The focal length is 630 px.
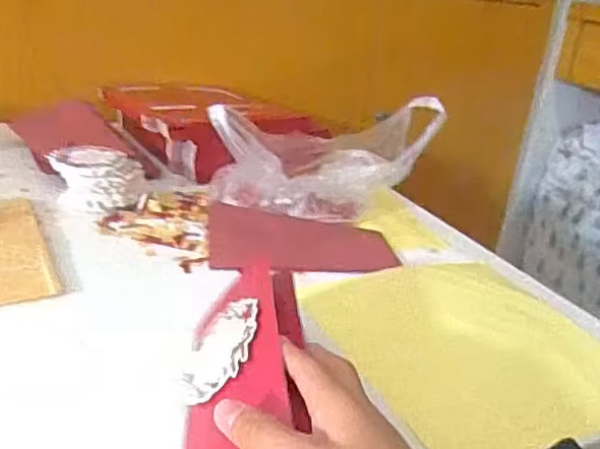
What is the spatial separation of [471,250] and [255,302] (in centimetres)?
33.1

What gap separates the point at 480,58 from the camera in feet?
4.60

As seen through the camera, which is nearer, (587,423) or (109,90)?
(587,423)

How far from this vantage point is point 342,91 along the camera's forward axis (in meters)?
1.48

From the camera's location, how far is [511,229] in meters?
1.47

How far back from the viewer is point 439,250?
2.106 feet

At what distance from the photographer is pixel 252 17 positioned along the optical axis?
1.36 metres

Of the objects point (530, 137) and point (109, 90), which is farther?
point (530, 137)

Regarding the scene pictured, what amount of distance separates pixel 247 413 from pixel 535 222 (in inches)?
50.46

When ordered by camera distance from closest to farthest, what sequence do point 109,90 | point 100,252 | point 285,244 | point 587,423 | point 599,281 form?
point 587,423 < point 100,252 < point 285,244 < point 109,90 < point 599,281

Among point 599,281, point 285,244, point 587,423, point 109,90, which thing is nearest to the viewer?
point 587,423

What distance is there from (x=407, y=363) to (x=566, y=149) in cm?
105.9

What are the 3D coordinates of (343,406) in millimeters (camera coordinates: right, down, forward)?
(20, 84, 291)

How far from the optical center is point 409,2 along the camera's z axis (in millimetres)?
1383

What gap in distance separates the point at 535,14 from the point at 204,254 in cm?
107.1

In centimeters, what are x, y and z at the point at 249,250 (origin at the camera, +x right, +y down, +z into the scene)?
(-4.7, 2.4, 59.2)

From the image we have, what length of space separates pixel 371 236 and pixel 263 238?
0.387 feet

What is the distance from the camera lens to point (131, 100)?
89.3 centimetres

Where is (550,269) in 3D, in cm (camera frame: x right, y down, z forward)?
(56.1, 10.1, 141.4)

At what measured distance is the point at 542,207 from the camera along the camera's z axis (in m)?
1.42

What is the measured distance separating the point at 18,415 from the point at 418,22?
1.25 meters

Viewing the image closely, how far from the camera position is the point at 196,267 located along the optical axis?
0.56 meters

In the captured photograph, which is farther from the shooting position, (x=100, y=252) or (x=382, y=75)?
(x=382, y=75)
